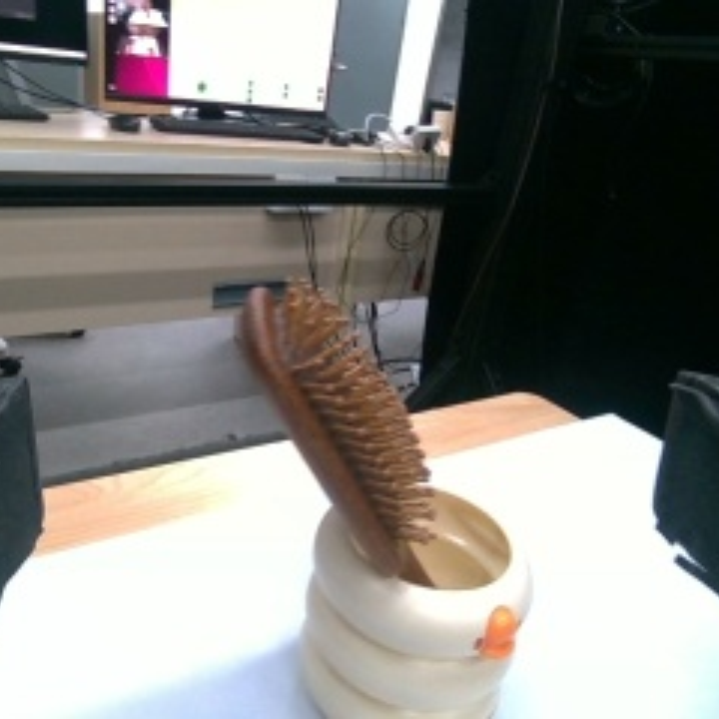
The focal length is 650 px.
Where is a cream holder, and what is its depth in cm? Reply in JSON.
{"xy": [402, 642], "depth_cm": 27.5}
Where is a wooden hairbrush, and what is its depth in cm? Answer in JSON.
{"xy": [334, 396], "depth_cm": 24.0}
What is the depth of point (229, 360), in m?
2.14
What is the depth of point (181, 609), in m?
0.38
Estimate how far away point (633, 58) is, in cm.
129.8
